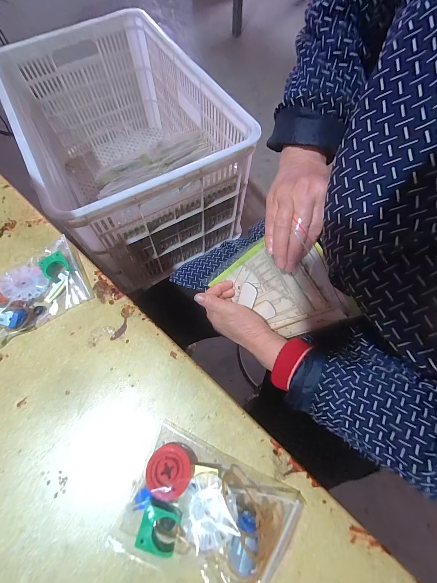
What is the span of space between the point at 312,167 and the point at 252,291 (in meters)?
0.181

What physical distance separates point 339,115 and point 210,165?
9.00 inches

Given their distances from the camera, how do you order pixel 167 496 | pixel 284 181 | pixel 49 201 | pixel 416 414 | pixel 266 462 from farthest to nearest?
pixel 49 201, pixel 284 181, pixel 416 414, pixel 266 462, pixel 167 496

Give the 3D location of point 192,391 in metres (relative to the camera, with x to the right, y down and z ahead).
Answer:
(-0.023, 0.085, 0.220)

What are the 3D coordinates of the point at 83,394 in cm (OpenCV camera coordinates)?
(-11.6, 8.8, 21.5)

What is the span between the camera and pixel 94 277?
256 millimetres

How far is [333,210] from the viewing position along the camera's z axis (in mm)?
217

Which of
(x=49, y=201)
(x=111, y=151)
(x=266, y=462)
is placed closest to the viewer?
(x=266, y=462)

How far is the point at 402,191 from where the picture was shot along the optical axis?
7.05 inches

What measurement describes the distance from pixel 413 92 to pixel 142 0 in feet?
8.940

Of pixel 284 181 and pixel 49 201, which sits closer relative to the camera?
pixel 284 181

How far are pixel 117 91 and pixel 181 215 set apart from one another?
593 mm

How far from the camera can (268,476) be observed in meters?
0.198

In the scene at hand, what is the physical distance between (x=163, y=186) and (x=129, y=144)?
607 mm

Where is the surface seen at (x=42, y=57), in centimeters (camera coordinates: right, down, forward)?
(-46.1, -61.4, 63.9)

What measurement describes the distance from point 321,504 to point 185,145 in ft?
2.341

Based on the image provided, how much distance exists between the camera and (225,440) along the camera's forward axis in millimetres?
206

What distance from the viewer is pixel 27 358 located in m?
0.225

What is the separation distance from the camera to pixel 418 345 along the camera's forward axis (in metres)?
0.183

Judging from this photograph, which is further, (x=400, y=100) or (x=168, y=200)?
(x=168, y=200)

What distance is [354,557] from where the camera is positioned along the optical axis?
0.182 metres

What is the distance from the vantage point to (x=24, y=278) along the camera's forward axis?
0.240m

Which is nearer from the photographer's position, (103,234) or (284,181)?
(284,181)
